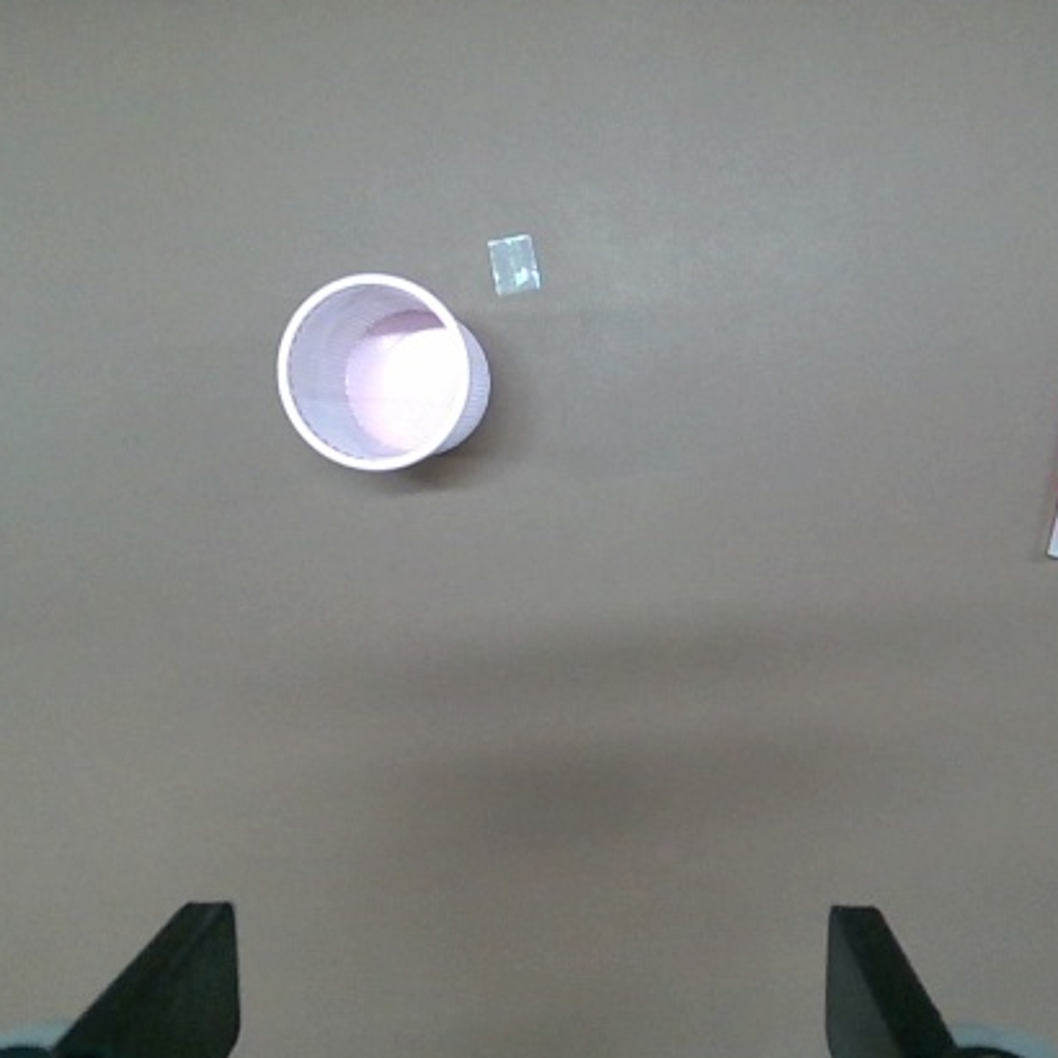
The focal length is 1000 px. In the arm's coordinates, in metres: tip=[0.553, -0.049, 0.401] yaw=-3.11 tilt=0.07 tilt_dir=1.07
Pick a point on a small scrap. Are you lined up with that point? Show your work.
Small scrap: at (517, 264)
Going straight down, the gripper lands at: (606, 555)
Offset right in the image: about -0.046 m
Offset up in the image: about 0.160 m
Image right, in the arm's axes = (cos(yaw), sin(yaw)) = (cos(-3.11), sin(-3.11)) = (-1.000, -0.032)
Image up, in the arm's axes = (-sin(yaw), cos(yaw)) = (0.032, -1.000)
Move = offset right * image right + offset up * image up = -0.046 * (-1.000, -0.032) + 0.160 * (0.032, -1.000) = (0.051, -0.159) m
Target = tip + move = (0.553, -0.049) + (0.051, -0.159) = (0.604, -0.208) m
Distance to move = sqrt(0.051^2 + (-0.159)^2) = 0.167 m
Lined up (within 0.02 m)? 0.167 >= 0.02, so no
